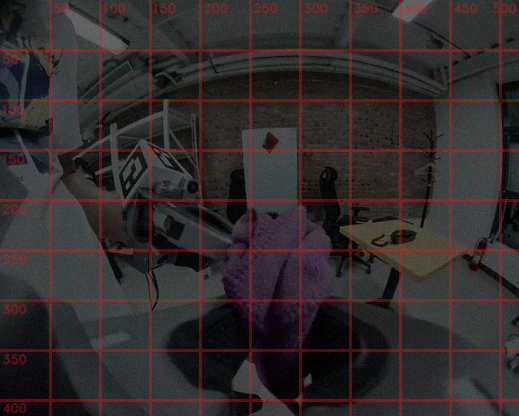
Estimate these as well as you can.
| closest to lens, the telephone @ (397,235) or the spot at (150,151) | spot at (150,151) |
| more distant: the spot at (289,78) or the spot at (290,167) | spot at (289,78) |
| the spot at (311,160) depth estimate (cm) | 196 |
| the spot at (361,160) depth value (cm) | 184 |
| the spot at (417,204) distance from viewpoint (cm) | 180 |
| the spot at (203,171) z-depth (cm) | 220 |
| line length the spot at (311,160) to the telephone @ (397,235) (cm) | 157 |
